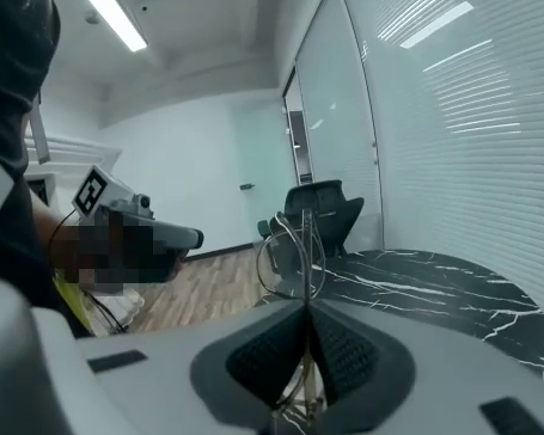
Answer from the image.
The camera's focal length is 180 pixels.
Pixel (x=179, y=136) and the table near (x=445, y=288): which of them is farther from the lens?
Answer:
pixel (x=179, y=136)
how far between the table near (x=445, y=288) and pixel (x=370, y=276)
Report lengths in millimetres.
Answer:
235 millimeters
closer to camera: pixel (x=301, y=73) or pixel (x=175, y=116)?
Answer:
pixel (x=301, y=73)
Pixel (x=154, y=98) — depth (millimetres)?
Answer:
2363 millimeters
